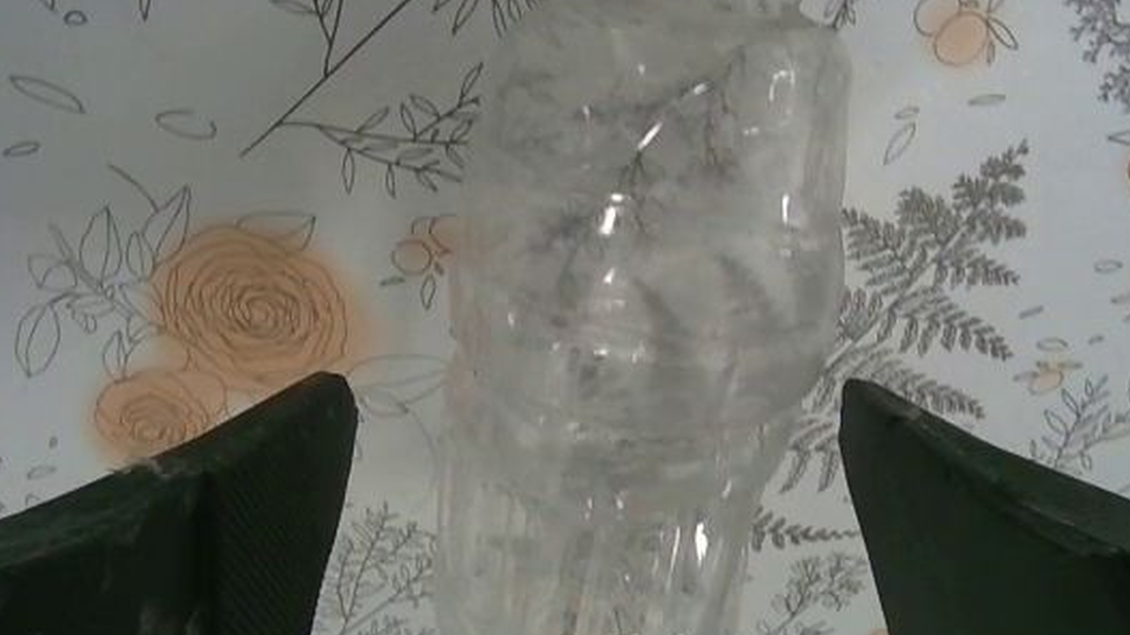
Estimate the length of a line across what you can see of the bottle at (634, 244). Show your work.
Physical size ≈ 8.0 cm
Edge pixels: (462, 235), (841, 256)
Size in pixels = sqrt((841 - 462)^2 + (256 - 235)^2) = 380 px
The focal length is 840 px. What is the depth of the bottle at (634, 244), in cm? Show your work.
Depth = focal length * physical size / size in pixels = 840 * 8.0 / 380 = 17.7 cm
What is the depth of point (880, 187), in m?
0.17
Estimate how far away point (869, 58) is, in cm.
15.8
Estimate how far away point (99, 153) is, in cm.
16.1
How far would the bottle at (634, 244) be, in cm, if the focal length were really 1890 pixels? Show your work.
Depth = focal length * physical size / size in pixels = 1890 * 8.0 / 380 = 39.8 cm
